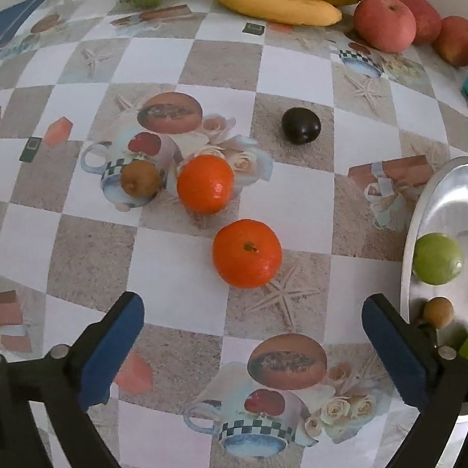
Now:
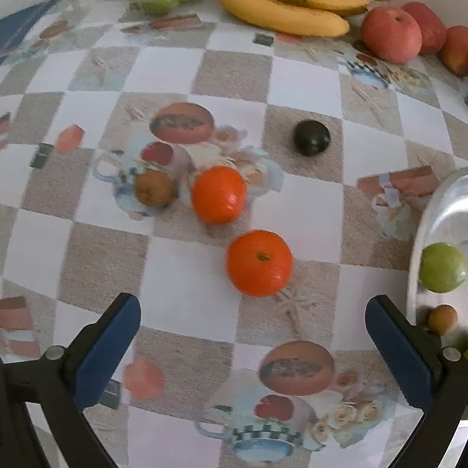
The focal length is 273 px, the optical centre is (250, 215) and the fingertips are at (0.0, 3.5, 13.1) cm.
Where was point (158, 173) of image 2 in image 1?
[145, 164]
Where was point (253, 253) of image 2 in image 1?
[241, 243]
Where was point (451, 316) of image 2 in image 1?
[447, 308]
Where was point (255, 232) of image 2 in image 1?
[243, 222]
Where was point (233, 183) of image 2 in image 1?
[220, 172]
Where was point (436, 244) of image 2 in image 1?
[430, 235]
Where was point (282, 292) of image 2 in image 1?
[272, 283]
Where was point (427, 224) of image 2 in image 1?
[422, 215]
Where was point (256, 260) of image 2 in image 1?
[244, 250]
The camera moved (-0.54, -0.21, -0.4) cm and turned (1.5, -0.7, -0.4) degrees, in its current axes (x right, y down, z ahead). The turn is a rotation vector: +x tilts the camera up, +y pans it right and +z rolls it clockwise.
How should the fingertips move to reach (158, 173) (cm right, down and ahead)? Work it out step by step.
In image 1: (145, 164)
Lens distortion: small
Corrected for the turn = (145, 164) rotated by (-1.5, 0.7, 0.4) degrees = (150, 171)
Parallax in x = 150 - 158 = -8 px, too small to triangulate
Estimated depth ≈ 16.9 cm
Right of the camera ≈ -6.0 cm
Down from the camera ≈ -2.7 cm
Offset = (right, down, depth) - fingertips = (-6.0, -2.7, 16.9) - (0.0, 3.5, 13.1) = (-6.0, -6.2, 3.8) cm
Between the fingers? no
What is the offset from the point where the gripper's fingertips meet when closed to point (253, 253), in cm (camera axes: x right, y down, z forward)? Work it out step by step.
In image 1: (241, 243)
Lens distortion: small
Corrected for the turn = (241, 243) rotated by (-1.5, 0.7, 0.4) degrees = (244, 250)
Parallax in x = 244 - 253 = -9 px, too small to triangulate
Estimated depth ≈ 14.9 cm
Right of the camera = (x - centre x) × depth / focal length = (253 - 250) × 14.9 / 273 = 0.2 cm
Down from the camera = (y - centre y) × depth / focal length = (253 - 215) × 14.9 / 273 = 2.1 cm
Offset = (right, down, depth) - fingertips = (0.2, 2.1, 14.9) - (0.0, 3.5, 13.1) = (0.2, -1.4, 1.8) cm
Between the fingers? no
